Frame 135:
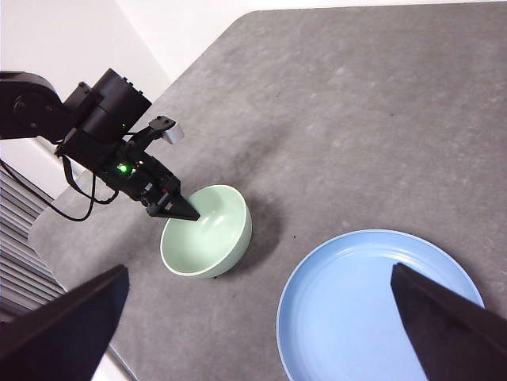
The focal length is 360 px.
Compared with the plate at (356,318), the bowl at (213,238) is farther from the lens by 14.1cm.
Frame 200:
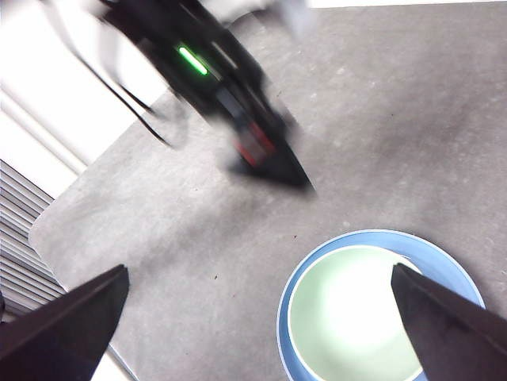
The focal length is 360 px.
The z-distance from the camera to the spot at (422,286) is 10.2cm.
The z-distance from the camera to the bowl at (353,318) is 38.4cm.
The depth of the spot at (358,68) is 64.4cm.
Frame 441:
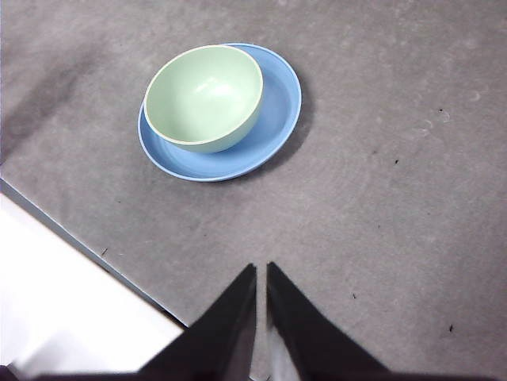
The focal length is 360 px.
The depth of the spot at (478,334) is 29.9cm.
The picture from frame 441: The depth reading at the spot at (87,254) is 40.1cm.
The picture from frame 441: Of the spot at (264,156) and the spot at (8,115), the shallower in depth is the spot at (264,156).
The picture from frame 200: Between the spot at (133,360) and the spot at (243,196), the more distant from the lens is the spot at (243,196).
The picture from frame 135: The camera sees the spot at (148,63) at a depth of 139.2cm.
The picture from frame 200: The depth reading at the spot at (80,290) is 10.1cm.
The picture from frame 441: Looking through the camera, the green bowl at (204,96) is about 45.3cm away.
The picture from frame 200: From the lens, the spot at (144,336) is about 47.8cm away.
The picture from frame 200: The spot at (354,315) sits 38.5cm from the camera.
